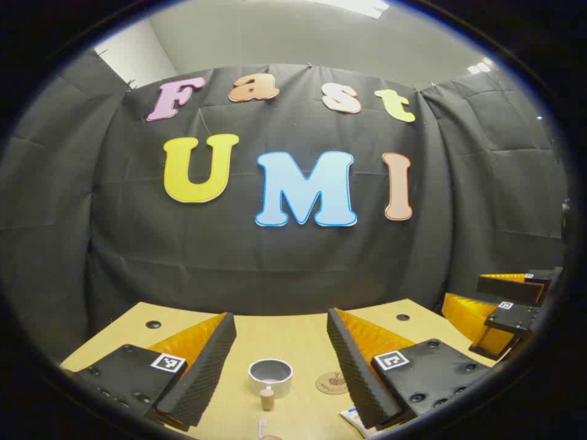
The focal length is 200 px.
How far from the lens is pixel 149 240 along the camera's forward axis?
1.790ft

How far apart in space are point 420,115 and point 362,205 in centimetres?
60.3

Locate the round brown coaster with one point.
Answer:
(332, 383)

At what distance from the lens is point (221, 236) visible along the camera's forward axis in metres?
0.573

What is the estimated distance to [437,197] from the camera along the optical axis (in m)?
0.604

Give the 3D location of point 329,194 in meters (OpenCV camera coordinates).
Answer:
(0.113, -0.091, 0.592)

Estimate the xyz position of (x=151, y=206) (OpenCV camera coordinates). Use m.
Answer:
(-0.487, -0.056, 0.544)

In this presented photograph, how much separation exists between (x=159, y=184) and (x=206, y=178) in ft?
0.600

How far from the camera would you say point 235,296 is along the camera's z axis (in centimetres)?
58.1

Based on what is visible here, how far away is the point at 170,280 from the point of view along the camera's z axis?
1.832 ft

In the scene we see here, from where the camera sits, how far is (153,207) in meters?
0.545

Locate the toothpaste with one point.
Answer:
(354,418)

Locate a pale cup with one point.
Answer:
(270, 374)

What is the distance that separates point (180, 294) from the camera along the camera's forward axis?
1.847 feet

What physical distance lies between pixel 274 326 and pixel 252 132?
722mm

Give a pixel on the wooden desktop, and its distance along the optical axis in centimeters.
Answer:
(276,337), 47.6 centimeters

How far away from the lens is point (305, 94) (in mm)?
600

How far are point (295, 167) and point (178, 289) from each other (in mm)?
619
